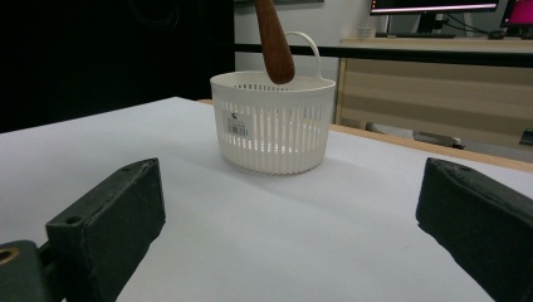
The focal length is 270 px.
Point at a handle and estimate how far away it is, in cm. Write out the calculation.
Position in the image: (277, 53)
Opposite edges: (262, 44), (284, 38)
Apparent span = sqrt((284 - 262)^2 + (44 - 38)^2) = 23 px
Physical span: about 2.2 cm
Distance = focal length * physical span / apparent span = 270 * 2.2 / 23 = 25.8 cm
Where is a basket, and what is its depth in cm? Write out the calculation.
Position in the image: (273, 116)
Opposite edges: (215, 111), (333, 97)
Apparent span = sqrt((333 - 215)^2 + (111 - 97)^2) = 119 px
Physical span: about 14.0 cm
Distance = focal length * physical span / apparent span = 270 * 14.0 / 119 = 31.8 cm
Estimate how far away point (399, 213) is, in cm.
25.9
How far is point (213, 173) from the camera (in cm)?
33.2
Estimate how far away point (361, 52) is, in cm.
109.1
